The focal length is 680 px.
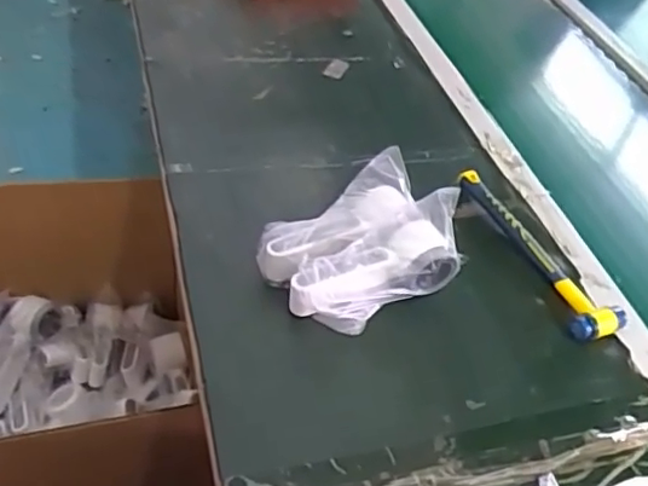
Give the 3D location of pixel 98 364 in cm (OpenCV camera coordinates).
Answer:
(-32.3, 17.4, 97.9)

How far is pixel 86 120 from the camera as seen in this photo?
2.063 m

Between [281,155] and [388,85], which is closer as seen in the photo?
[281,155]

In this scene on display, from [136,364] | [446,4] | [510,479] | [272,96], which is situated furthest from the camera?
[446,4]

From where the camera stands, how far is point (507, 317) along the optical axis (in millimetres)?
676

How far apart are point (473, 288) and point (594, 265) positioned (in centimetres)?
14.9

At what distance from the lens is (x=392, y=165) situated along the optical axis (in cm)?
69.3

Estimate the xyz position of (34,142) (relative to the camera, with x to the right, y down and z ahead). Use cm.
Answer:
(-85.0, -29.6, 200.5)

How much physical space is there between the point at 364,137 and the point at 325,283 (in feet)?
0.949

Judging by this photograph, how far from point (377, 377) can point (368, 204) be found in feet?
0.566

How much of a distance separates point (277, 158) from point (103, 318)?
1.474ft

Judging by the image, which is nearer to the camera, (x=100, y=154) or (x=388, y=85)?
(x=388, y=85)

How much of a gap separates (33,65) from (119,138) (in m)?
0.513

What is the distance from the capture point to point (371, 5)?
1.109 meters

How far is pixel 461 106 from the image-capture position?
3.056 feet

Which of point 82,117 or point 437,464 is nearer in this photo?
point 437,464

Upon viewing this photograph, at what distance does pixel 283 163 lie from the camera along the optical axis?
0.807 metres

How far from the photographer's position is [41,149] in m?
2.004

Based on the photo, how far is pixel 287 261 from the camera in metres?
0.644

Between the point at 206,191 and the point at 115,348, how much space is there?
397 millimetres

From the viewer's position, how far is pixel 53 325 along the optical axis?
3.178 feet

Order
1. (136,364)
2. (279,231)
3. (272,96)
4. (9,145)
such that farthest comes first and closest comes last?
(9,145)
(136,364)
(272,96)
(279,231)

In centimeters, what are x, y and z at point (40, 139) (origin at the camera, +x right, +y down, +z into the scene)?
(-84.0, -30.6, 202.6)
